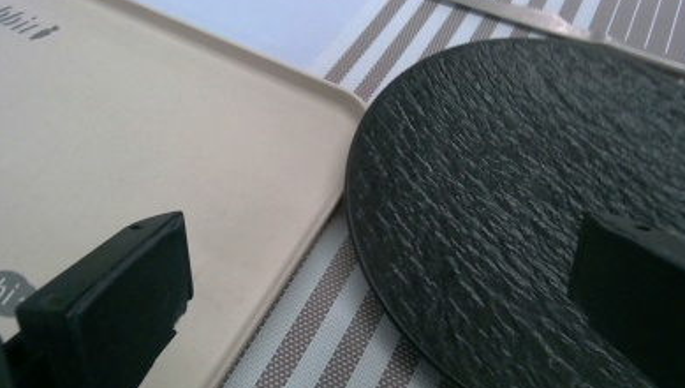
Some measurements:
Q: How far from the camera would you say the plate near (516, 201) is?
A: Approx. 19.1 centimeters.
Q: The spot at pixel (423, 34) is it farther from camera than the spot at pixel (397, 120)? (yes/no)
A: Yes.
Q: What's the depth of the spot at pixel (43, 238) in this frame?
A: Approx. 19.6 centimeters.
Q: Distance, the spot at pixel (574, 106) to the plate near (516, 201)?
A: Approx. 7.4 centimeters.
